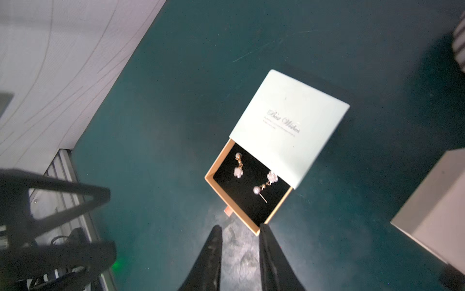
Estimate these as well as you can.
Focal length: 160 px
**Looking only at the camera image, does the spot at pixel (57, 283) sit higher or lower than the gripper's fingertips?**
lower

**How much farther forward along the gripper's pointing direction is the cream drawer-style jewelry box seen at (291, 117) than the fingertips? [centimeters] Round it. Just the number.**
11

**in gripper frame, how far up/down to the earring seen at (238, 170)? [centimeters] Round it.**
down 3

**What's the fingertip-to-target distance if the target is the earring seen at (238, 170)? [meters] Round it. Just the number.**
0.12

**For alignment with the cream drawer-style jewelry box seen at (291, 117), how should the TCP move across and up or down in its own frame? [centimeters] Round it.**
right 6 / up 3

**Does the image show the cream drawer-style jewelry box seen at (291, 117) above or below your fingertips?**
above

